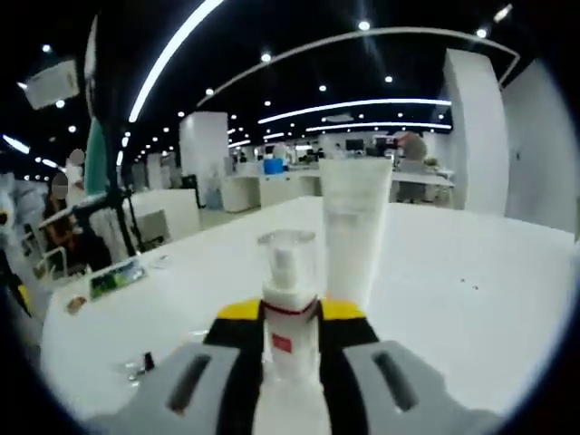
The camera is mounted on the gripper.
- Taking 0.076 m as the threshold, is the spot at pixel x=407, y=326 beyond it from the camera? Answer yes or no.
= yes
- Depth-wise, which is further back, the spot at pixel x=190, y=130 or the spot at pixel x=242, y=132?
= spot at pixel x=242, y=132
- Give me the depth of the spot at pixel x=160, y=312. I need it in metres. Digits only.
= 0.21
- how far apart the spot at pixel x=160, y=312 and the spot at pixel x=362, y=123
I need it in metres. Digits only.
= 6.19
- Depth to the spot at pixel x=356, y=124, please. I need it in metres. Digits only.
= 5.13
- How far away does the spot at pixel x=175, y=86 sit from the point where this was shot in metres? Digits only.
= 2.55
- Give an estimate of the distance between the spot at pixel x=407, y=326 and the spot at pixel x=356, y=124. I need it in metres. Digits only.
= 6.09
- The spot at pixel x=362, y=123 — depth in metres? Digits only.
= 5.05
